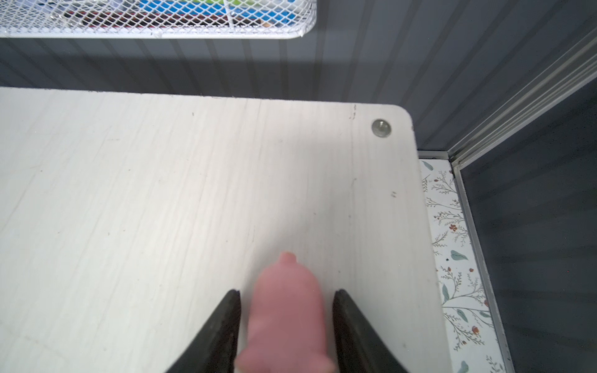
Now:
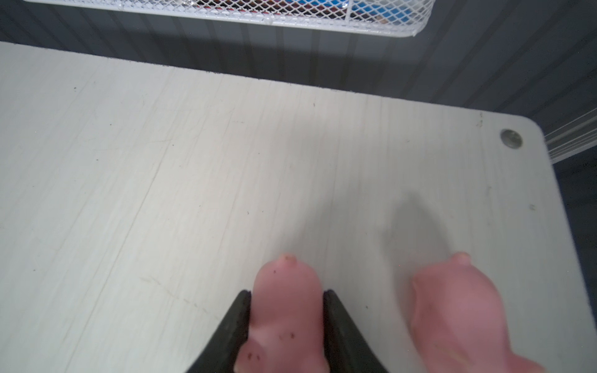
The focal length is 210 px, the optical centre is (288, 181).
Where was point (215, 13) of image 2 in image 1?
[103, 31]
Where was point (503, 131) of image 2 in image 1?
[374, 122]
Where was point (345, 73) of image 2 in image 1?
[285, 78]
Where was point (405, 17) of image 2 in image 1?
[284, 18]
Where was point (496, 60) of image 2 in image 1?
[420, 52]
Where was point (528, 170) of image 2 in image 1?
[393, 158]
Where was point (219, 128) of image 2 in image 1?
[92, 148]
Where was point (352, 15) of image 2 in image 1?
[233, 21]
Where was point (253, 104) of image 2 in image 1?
[131, 119]
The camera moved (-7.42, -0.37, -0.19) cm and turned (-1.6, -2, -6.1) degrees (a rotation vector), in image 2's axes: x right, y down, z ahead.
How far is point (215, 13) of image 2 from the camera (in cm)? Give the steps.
Match in image 1: (103, 31)
Lens distortion: small, but non-square pixels can throw off triangulation
Depth ≈ 18.1 cm
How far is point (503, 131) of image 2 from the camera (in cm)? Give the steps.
Match in image 1: (374, 122)
Lens distortion: small
With the camera's turn undone = (374, 122) rotated by (1.6, 2, 6.1) degrees = (390, 125)
Shift in x = 390 − 503 = -113 px
Pixels from centre = 390 − 288 = 102 px
Depth = (focal length × move right − pixels from centre × move ahead) / shift = (210 × (-7.42) − 102 × (-0.19)) / (-113) = (-1558.2 − (-19.38)) / (-113) = -1538.82 / (-113) = 13.6 cm
